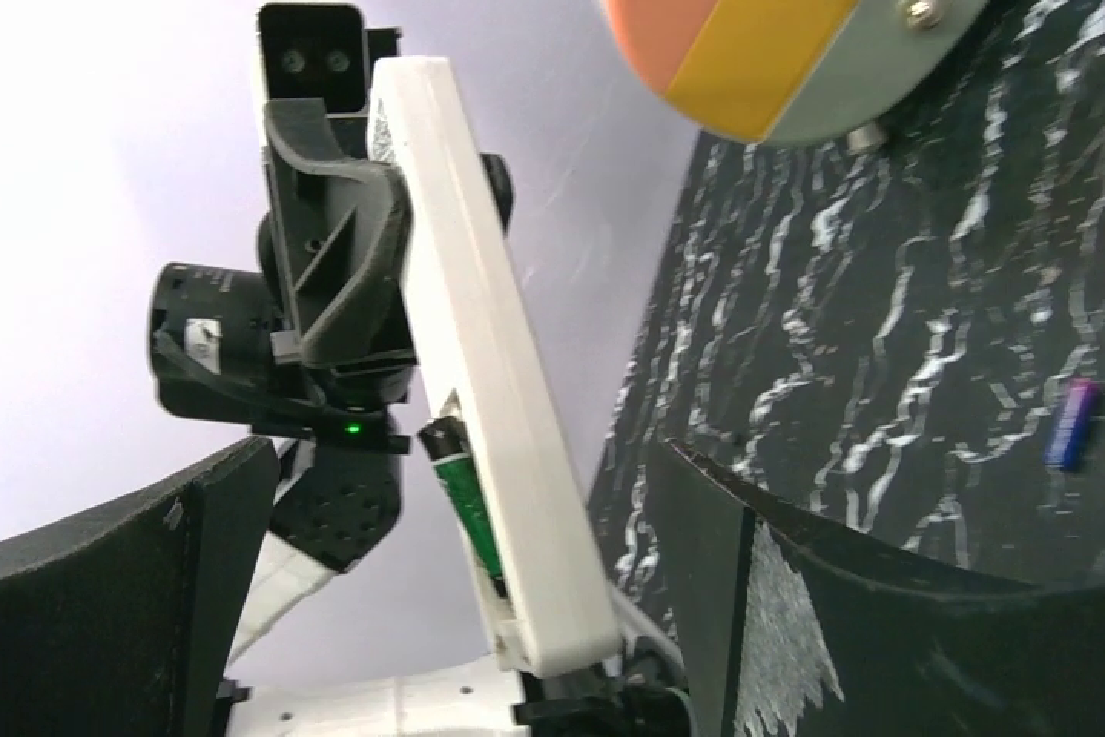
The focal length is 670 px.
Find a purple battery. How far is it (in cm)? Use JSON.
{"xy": [1064, 449], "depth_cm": 31.1}
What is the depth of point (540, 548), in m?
0.131
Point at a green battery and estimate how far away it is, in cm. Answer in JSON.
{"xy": [441, 433], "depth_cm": 15.2}
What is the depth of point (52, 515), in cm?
66.3
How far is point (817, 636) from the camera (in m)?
0.074
